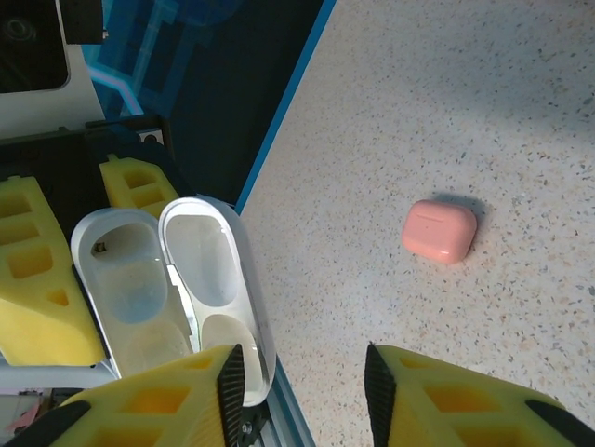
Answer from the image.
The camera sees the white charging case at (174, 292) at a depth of 4.2 in.
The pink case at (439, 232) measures 2.1 in across.
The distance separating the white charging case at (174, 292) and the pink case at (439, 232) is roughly 8.5 in.
